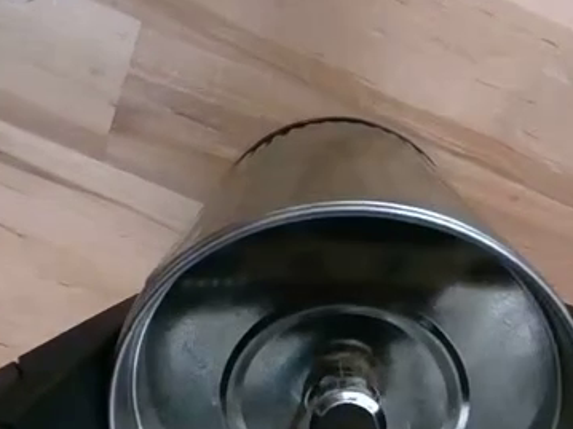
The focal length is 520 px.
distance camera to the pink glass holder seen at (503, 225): Not in frame
